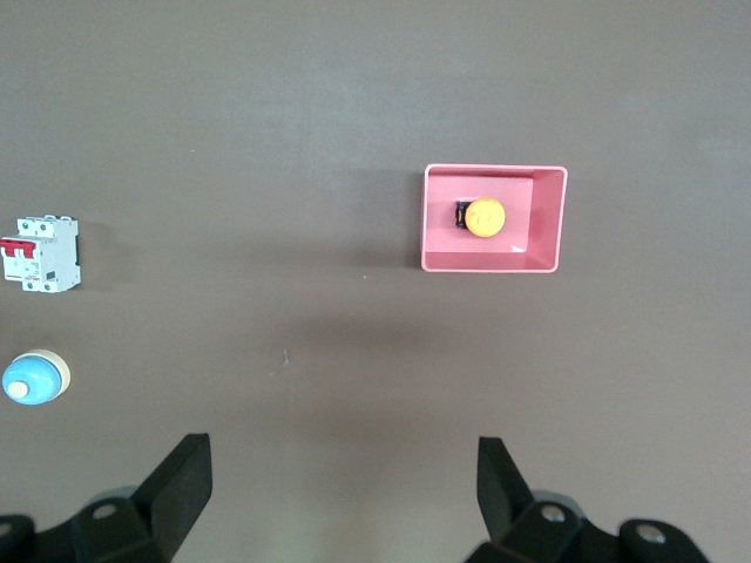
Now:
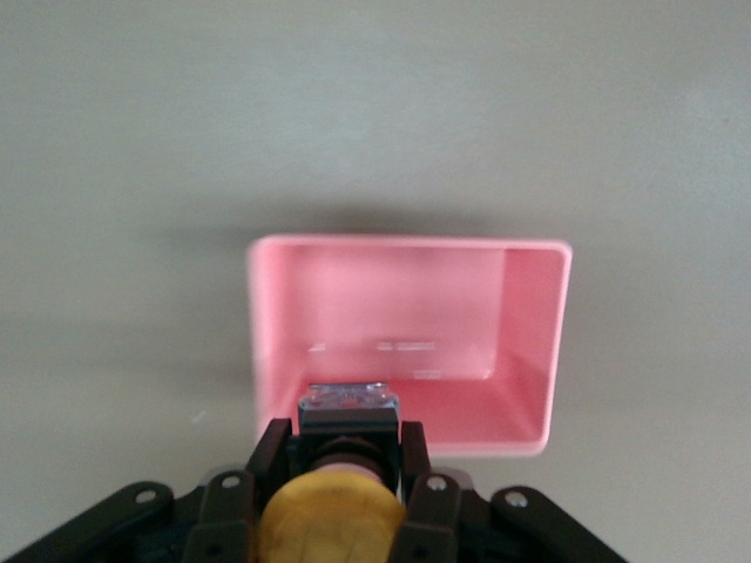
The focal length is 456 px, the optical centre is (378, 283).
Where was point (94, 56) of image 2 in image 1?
[332, 82]
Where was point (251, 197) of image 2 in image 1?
[404, 152]
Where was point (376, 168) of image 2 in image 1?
[467, 137]
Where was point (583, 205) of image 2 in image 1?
[573, 156]
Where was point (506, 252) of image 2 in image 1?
[533, 181]
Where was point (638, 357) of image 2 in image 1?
[605, 240]
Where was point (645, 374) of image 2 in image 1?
[609, 251]
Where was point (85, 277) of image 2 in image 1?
[316, 194]
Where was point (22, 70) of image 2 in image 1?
[298, 90]
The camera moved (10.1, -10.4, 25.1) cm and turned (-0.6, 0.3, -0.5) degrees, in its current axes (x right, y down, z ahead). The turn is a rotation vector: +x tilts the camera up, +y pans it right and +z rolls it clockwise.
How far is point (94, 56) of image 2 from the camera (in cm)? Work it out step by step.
Same point in image 1: (332, 82)
Lens distortion: small
Corrected for the turn = (332, 82) rotated by (0.6, -0.3, 0.5) degrees = (331, 76)
Parallax in x = 331 - 94 = 237 px
Pixels from centre = 331 - 378 = -47 px
Depth = (focal length * move right - pixels from centre * move ahead) / parallax = (456 * 10.1 - (-47) * 25.1) / 237 = (4605.6 - (-1179.7)) / 237 = 5785.3 / 237 = 24.4 cm
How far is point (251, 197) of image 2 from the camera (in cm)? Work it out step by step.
Same point in image 1: (404, 152)
Lens distortion: small
Corrected for the turn = (404, 152) rotated by (0.6, -0.3, 0.5) degrees = (403, 147)
Parallax in x = 403 - 251 = 152 px
Pixels from centre = 403 - 378 = 25 px
Depth = (focal length * move right - pixels from centre * move ahead) / parallax = (456 * 10.1 - 25 * 25.1) / 152 = (4605.6 - 627.5) / 152 = 3978.1 / 152 = 26.2 cm
